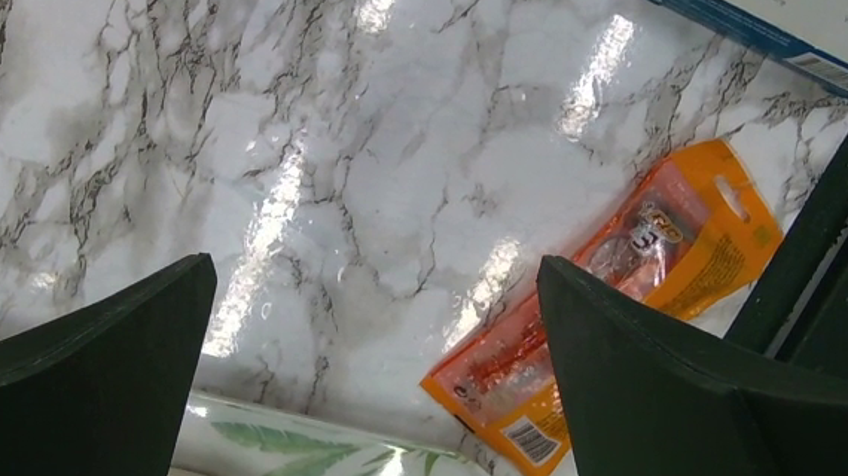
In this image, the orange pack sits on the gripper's right.
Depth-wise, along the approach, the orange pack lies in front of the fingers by 0.075 meters.
